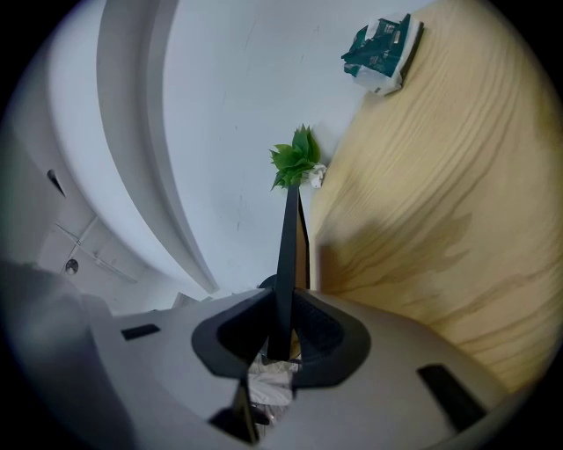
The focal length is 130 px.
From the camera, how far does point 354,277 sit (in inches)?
5.95

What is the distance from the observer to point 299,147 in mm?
328

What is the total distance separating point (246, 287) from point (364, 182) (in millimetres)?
2000

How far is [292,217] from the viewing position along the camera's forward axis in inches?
5.72

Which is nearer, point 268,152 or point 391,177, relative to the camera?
point 391,177

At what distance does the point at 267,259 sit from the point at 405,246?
901 millimetres

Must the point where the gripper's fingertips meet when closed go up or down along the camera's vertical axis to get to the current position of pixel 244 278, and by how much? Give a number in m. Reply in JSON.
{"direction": "down", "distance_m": 0.562}

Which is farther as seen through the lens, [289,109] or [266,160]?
[266,160]

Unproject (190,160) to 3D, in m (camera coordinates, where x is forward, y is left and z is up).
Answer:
(0.428, 0.361, 0.250)

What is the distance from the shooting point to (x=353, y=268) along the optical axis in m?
0.160

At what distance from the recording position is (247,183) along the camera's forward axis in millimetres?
478

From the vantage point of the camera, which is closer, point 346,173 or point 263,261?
point 346,173

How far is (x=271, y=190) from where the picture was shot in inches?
19.15

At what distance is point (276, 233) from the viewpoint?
681 mm

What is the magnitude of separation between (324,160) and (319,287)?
1.131 feet

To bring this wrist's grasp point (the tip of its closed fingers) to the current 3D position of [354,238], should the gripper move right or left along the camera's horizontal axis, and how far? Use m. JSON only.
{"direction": "right", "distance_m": 0.109}

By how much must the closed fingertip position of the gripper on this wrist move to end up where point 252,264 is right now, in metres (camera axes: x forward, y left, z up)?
(0.956, 0.250, -0.286)

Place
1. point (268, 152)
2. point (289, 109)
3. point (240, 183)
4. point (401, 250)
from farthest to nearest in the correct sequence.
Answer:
point (240, 183) → point (268, 152) → point (289, 109) → point (401, 250)

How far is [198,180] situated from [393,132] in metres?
0.636

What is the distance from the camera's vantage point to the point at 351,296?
14.5 cm

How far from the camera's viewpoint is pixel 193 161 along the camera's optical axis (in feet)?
1.412

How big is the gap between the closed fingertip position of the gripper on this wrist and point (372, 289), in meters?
0.105

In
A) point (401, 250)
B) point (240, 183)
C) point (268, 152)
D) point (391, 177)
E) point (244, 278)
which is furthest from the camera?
point (244, 278)

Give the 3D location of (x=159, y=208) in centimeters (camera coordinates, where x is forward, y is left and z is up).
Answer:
(62.4, 73.9, 9.4)

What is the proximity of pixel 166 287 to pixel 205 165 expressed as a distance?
3.210m

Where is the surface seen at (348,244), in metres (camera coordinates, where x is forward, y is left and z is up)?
(0.186, -0.099, -0.031)

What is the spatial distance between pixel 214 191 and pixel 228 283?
5.797ft
